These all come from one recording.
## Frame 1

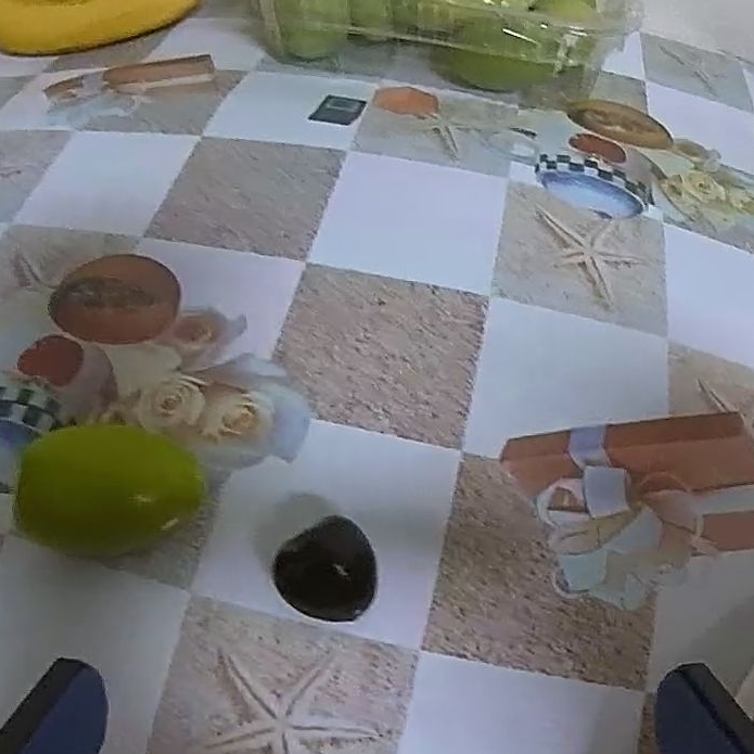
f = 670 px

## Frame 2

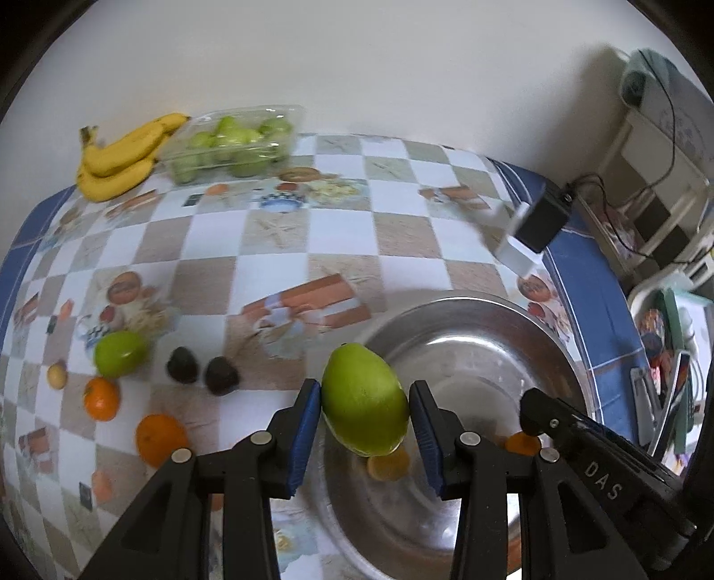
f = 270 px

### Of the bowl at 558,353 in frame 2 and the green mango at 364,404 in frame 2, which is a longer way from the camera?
bowl

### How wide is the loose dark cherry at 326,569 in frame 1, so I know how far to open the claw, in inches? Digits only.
1.0

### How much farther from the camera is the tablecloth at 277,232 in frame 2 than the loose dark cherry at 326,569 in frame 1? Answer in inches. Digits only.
3.3

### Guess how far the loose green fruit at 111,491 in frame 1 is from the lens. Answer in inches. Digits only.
6.4

